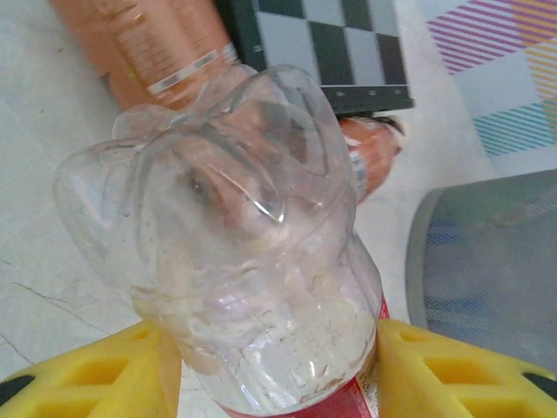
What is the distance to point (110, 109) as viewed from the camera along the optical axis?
0.166m

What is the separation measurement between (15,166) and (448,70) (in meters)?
0.507

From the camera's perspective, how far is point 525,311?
10.43 inches

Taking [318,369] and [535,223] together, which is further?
[535,223]

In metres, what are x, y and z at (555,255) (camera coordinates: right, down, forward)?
(0.211, 0.034, 0.253)

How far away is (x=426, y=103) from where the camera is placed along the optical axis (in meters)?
0.407

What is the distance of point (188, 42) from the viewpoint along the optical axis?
5.22 inches

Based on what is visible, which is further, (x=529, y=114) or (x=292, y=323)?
(x=529, y=114)

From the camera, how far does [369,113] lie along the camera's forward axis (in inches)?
10.01

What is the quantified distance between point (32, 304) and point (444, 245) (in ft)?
1.044

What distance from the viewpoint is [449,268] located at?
31.0 centimetres

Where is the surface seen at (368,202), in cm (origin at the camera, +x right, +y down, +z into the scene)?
(8.6, -0.7, 30.8)

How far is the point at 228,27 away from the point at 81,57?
0.072m

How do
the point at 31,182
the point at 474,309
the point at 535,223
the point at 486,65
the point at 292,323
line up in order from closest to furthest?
the point at 292,323 < the point at 31,182 < the point at 535,223 < the point at 474,309 < the point at 486,65

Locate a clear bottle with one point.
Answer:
(235,235)

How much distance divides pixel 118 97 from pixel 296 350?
0.124m

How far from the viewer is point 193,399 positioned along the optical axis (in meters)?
0.184

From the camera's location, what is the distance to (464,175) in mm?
468
